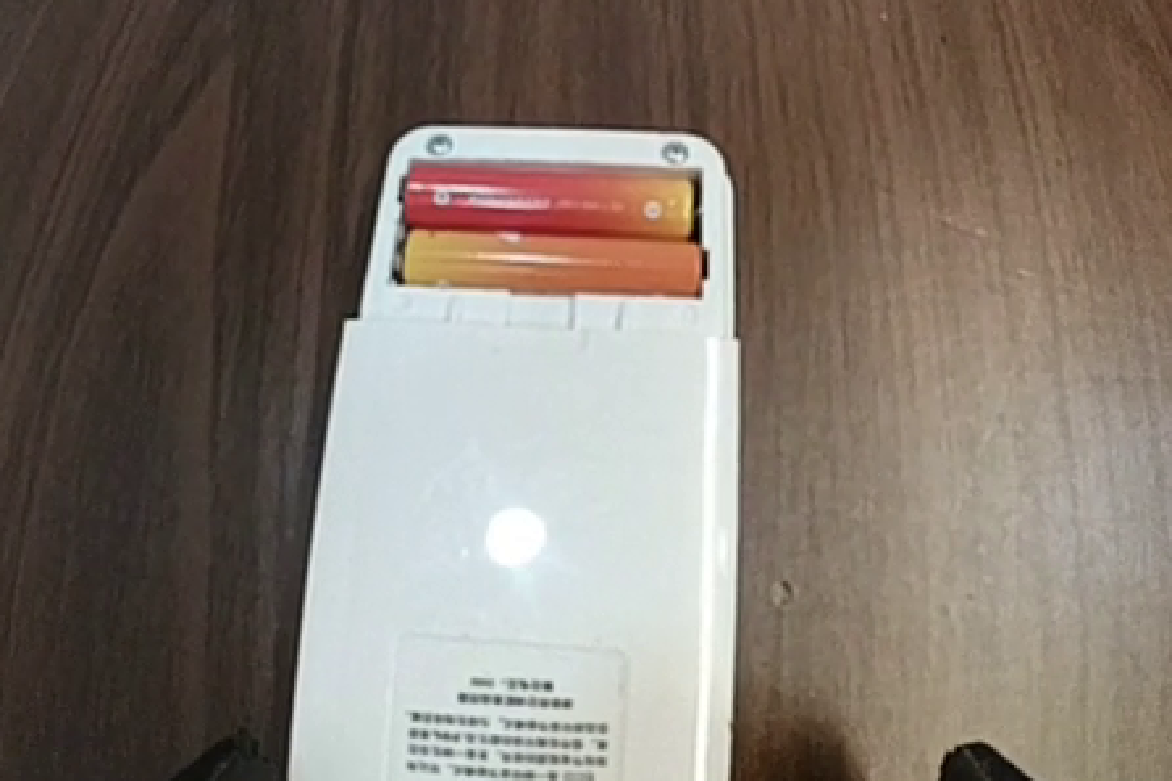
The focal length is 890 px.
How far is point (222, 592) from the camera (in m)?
0.121
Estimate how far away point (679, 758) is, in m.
0.097
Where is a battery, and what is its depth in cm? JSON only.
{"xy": [471, 261], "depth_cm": 12.5}
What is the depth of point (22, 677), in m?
0.115
